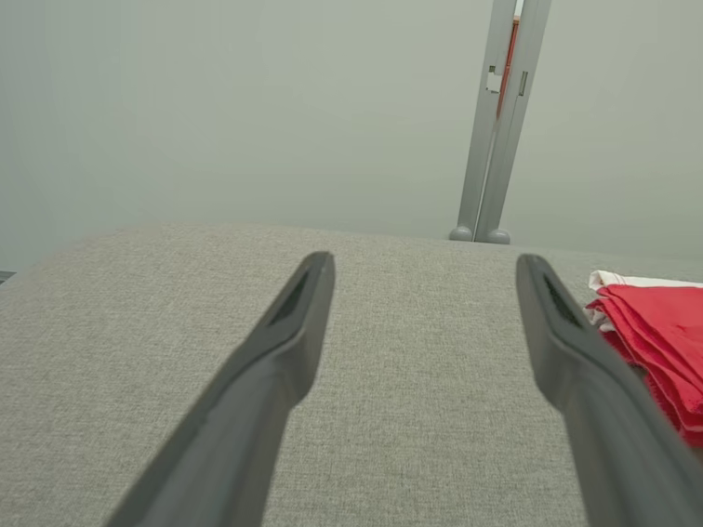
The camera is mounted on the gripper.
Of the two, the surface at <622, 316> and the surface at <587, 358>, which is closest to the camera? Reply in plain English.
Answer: When the surface at <622, 316> and the surface at <587, 358> are compared by distance to the camera, the closer is the surface at <587, 358>.
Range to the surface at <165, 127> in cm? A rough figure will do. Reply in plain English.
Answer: The picture puts the surface at <165, 127> at a depth of 74 cm.
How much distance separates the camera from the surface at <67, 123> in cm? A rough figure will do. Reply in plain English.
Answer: The surface at <67, 123> lies at roughly 75 cm from the camera.
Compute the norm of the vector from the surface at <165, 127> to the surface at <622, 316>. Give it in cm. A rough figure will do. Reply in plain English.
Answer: The estimated distance from the surface at <622, 316> to the surface at <165, 127> is 70 cm.
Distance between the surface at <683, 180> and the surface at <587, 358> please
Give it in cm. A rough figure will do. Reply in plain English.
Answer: The surface at <683, 180> and the surface at <587, 358> sit about 80 cm from each other.
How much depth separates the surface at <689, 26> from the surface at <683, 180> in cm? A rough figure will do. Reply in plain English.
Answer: With the surface at <689, 26> set to zero depth, the surface at <683, 180> sits at 11 cm.
